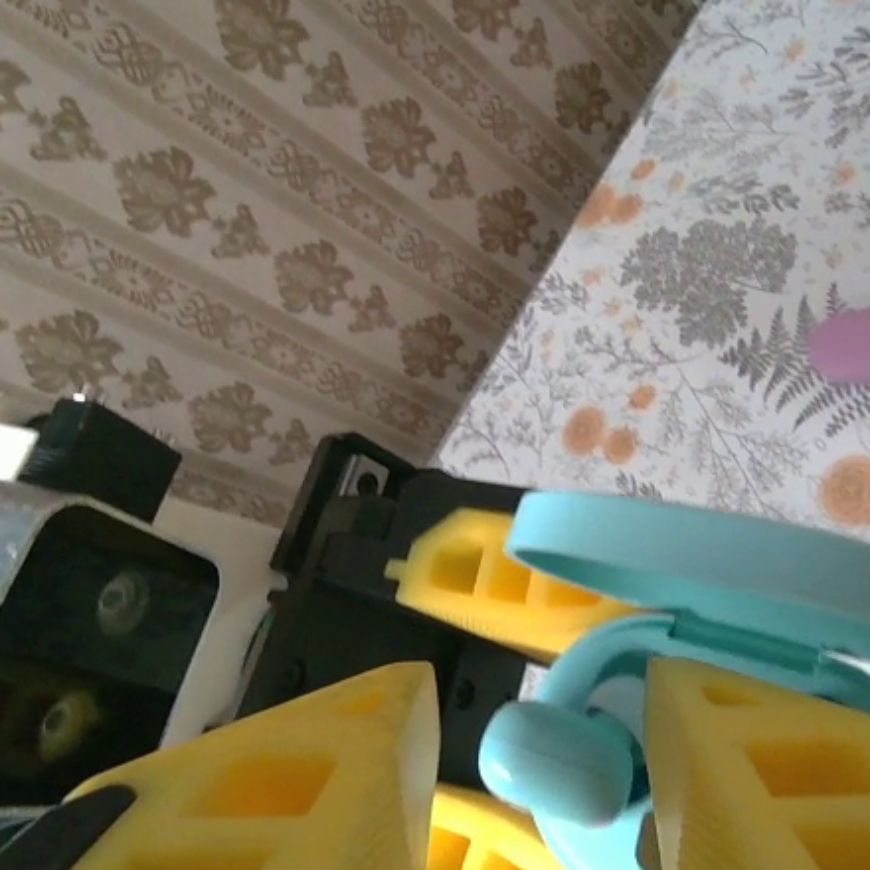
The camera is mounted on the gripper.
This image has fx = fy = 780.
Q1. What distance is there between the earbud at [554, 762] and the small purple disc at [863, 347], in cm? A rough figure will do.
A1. 39 cm

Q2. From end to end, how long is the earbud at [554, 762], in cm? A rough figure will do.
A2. 2 cm

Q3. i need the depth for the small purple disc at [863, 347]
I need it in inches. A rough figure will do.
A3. 17 in

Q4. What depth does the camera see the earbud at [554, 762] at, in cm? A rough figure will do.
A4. 10 cm

